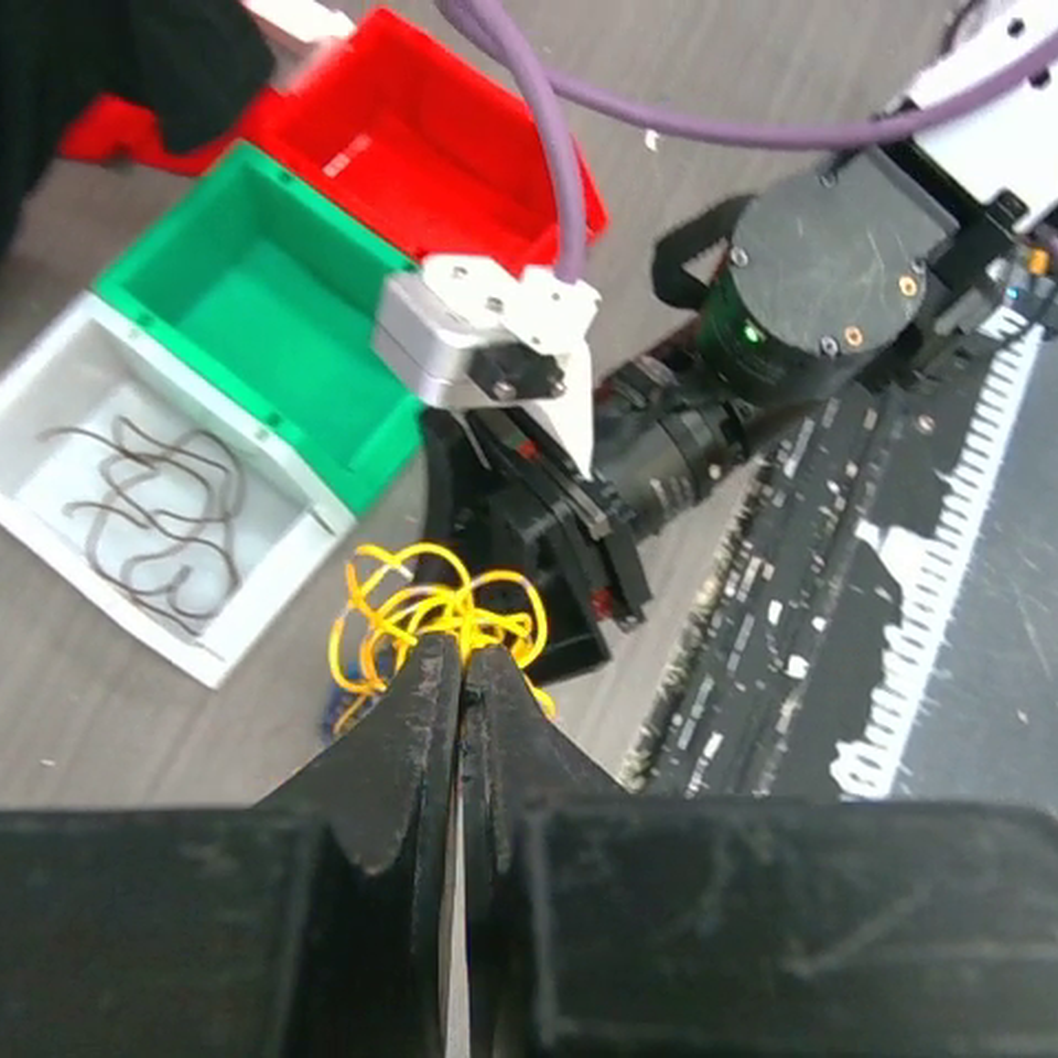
**Is the white tray @ (98,373) closer to the image's right edge than to its left edge?**
No

**Would it be wrong to say the white tray @ (98,373) is in the right half of the picture?**
Yes

**Which direction of camera yaw, right or left, would bring the green box @ (247,276) closer to the middle of the image?**
Left

